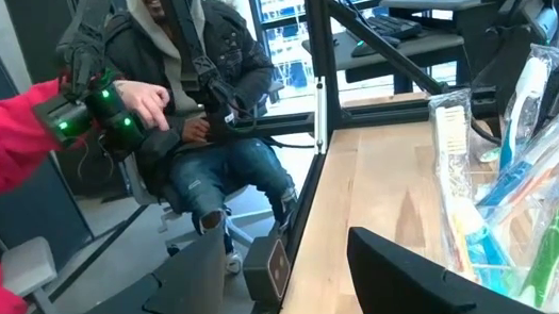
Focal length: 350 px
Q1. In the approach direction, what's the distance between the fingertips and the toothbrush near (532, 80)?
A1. Approximately 17.8 cm.

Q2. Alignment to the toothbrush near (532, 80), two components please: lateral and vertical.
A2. Right 20.1 cm; up 3.6 cm.

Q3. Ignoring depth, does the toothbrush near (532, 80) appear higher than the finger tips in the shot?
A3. Yes.

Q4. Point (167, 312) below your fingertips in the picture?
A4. Yes.

